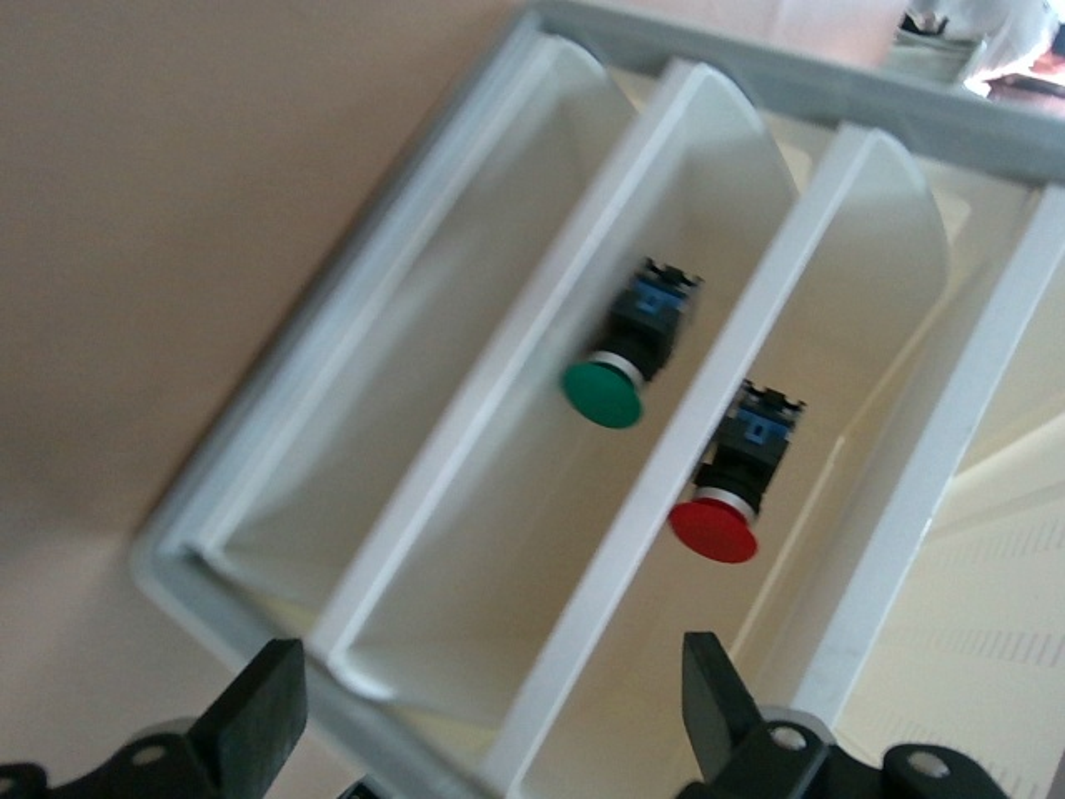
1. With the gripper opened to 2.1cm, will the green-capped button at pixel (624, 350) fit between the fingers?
no
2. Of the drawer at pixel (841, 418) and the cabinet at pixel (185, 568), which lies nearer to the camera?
the cabinet
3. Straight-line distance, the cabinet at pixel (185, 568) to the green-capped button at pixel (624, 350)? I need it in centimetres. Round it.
19cm
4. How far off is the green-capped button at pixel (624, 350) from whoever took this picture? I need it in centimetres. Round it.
28cm
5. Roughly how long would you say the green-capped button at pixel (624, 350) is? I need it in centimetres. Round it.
8cm
